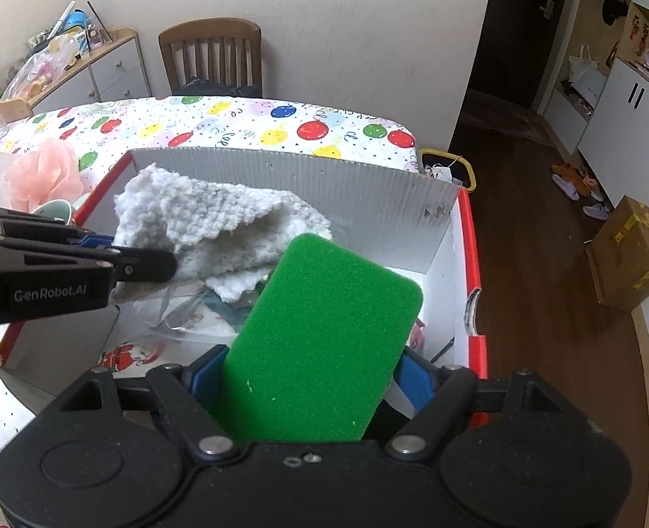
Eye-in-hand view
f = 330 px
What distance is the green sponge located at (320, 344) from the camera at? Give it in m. The camera is 0.128 m from the green sponge located at (320, 344).
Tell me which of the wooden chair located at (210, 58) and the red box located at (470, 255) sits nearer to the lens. Should be the red box.
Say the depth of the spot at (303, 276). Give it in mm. It's about 136 mm away.
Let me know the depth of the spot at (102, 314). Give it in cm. About 21.5 cm from the camera.
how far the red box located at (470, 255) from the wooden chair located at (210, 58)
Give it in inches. My estimate is 47.2 in.
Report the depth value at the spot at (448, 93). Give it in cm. It's 98.7 cm away.
